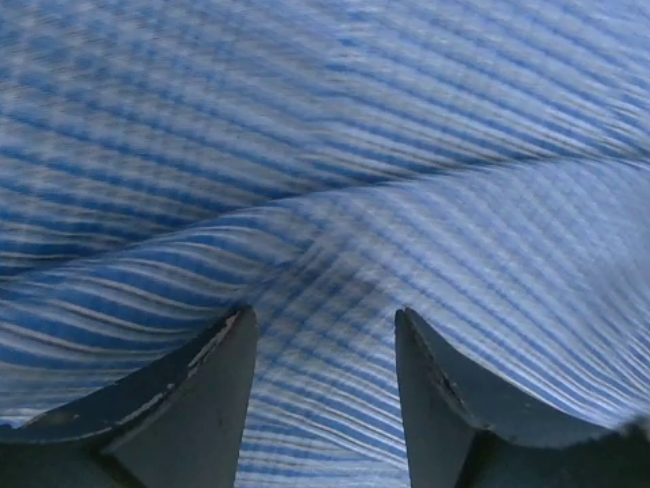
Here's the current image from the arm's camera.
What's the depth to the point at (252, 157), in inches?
5.4 inches

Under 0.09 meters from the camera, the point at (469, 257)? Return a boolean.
false

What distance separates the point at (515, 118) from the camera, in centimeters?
17.5 centimeters

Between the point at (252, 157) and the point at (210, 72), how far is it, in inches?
0.9 inches

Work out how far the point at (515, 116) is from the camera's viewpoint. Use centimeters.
17.5 centimeters

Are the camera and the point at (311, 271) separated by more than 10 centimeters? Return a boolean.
true

